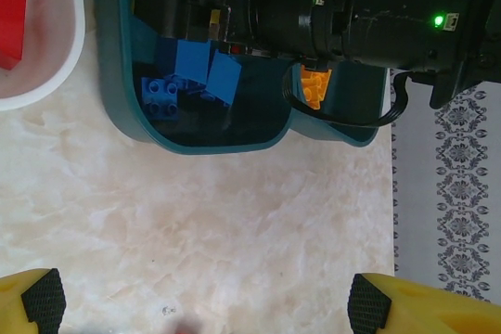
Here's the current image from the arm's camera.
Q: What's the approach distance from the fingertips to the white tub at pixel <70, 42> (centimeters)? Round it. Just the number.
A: 13
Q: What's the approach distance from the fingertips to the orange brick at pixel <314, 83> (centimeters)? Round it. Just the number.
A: 30
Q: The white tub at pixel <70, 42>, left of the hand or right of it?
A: left
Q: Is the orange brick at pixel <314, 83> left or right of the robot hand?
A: right
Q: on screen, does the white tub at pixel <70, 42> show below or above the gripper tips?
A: above
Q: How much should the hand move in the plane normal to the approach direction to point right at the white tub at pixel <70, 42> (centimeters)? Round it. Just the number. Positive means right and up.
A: (-7, 4)
